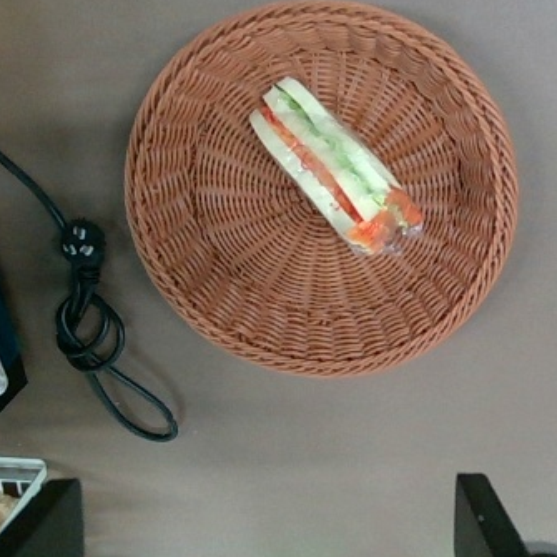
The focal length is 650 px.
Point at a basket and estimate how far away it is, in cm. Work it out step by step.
Location: (225, 311)
Edge pixels: (125, 188), (516, 188)
Apparent size = 516 − 125 = 391 px
Physical size ≈ 29.4 cm
Depth = focal length × physical size ÷ apparent size = 650 × 29.4 ÷ 391 = 48.9 cm
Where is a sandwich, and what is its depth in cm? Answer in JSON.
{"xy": [335, 167], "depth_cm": 46.0}
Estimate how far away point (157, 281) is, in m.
0.50
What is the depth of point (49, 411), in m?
0.60
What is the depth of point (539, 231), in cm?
53.4
